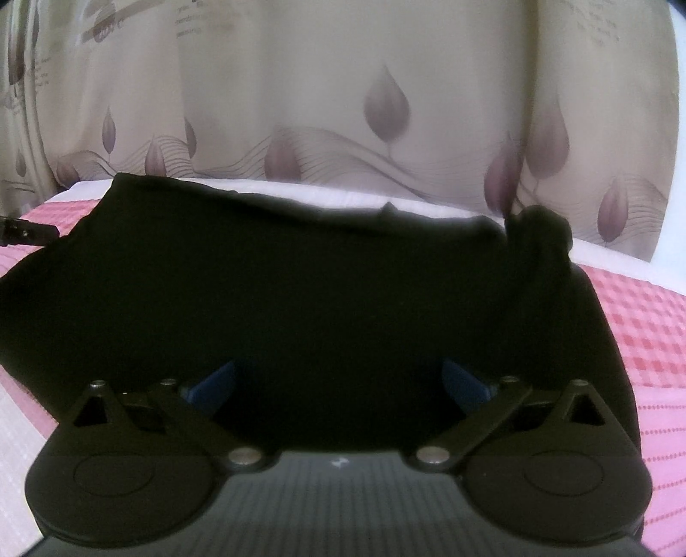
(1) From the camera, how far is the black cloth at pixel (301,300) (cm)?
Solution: 15.6cm
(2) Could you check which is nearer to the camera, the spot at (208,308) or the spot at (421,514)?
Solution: the spot at (421,514)
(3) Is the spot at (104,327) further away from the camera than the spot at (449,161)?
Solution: no
